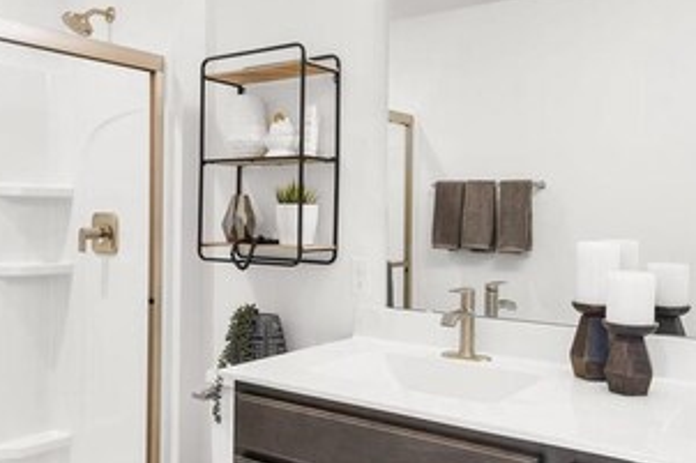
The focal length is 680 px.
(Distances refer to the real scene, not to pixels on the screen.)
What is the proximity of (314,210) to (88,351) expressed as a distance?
1.28m

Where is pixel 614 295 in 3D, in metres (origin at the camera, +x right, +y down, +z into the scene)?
(0.59, 0.14, 1.42)

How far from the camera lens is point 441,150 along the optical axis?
6.26ft

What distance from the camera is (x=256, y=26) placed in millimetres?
2402

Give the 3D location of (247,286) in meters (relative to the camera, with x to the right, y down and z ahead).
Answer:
(-0.34, 0.19, 2.45)

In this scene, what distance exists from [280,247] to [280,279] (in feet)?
0.62

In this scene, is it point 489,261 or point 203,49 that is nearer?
point 489,261

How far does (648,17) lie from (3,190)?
231 centimetres

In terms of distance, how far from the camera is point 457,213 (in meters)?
1.87

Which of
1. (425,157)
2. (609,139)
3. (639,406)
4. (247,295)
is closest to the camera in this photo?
(639,406)

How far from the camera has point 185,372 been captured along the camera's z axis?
8.45ft

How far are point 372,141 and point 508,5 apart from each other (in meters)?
0.58

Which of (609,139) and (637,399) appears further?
(609,139)

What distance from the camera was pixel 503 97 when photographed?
1776 millimetres

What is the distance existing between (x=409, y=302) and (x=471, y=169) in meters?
0.44

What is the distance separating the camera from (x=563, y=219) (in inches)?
66.3

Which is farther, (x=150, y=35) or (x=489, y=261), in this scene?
(x=150, y=35)

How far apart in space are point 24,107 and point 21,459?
53.9 inches

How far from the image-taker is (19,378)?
2856 mm

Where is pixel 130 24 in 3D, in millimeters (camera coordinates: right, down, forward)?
(-839, -820, 2766)

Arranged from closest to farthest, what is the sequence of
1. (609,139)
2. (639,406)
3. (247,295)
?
(639,406) < (609,139) < (247,295)

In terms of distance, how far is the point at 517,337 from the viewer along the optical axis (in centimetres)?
177

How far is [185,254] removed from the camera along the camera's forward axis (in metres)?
2.57
